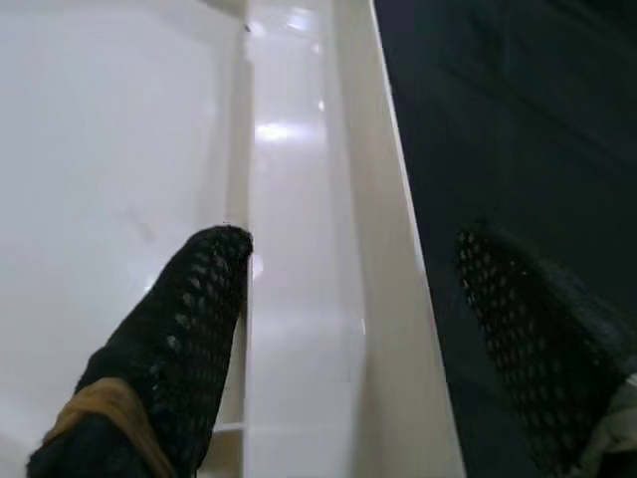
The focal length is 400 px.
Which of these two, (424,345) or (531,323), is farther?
(424,345)

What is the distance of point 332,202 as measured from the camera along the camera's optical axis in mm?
132

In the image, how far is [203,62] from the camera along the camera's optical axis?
165 millimetres

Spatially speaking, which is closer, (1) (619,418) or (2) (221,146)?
(1) (619,418)

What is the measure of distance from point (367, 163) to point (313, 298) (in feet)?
0.17

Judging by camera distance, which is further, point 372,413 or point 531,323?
point 372,413

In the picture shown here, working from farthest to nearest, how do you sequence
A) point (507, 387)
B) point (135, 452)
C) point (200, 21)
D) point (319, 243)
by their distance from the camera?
point (200, 21)
point (319, 243)
point (507, 387)
point (135, 452)

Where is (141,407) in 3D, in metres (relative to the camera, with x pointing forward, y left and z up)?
(0.054, 0.024, -0.024)

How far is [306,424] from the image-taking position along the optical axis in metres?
0.10

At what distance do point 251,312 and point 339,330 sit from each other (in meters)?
0.03

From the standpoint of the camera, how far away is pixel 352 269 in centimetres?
12.1

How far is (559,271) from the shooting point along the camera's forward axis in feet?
0.23

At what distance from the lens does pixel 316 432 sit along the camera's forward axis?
0.10 m

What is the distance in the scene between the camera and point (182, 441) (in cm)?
6.1

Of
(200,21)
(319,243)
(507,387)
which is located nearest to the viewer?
(507,387)

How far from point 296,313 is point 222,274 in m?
0.03

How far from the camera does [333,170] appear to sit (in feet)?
0.46

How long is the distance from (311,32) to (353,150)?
0.196ft

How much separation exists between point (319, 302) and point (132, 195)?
66 mm

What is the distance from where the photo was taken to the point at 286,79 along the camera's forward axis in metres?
0.15

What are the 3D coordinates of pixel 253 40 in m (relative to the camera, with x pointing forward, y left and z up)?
(0.154, 0.026, 0.074)

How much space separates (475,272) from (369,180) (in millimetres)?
54

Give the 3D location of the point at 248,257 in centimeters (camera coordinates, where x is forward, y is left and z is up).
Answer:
(10.1, 1.8, -0.6)
